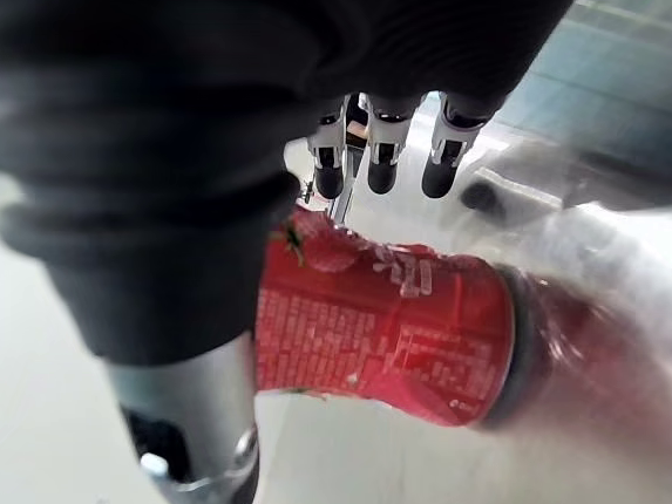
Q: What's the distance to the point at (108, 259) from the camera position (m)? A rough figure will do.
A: 0.05 m.
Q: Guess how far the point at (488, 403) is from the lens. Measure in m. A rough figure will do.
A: 0.12 m.
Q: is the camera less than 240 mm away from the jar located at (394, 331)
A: Yes.
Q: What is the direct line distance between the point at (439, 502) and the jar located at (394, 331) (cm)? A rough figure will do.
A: 15 cm.
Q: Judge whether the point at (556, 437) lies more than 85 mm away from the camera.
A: Yes.
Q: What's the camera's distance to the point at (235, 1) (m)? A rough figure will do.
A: 0.04 m.
